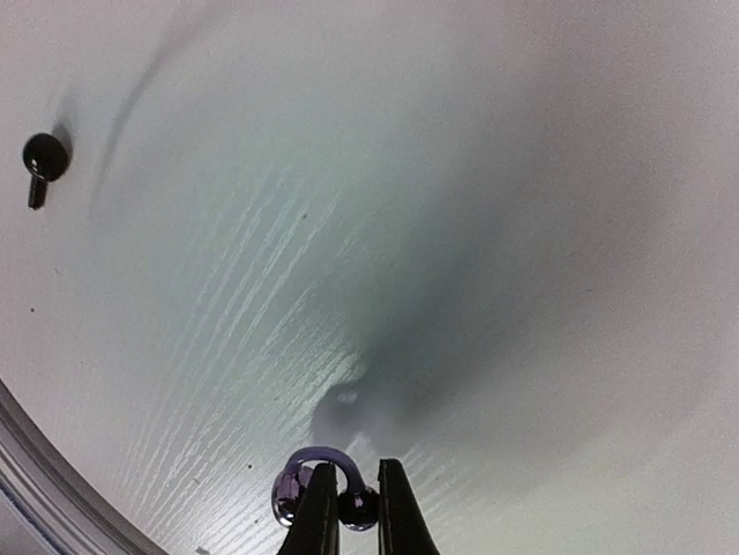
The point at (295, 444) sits 115 mm from the camera.
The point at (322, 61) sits 88 mm from the camera.
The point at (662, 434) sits 90 mm from the camera.
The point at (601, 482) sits 98 mm from the camera.
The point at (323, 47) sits 87 mm from the camera.
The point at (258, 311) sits 106 mm from the camera.
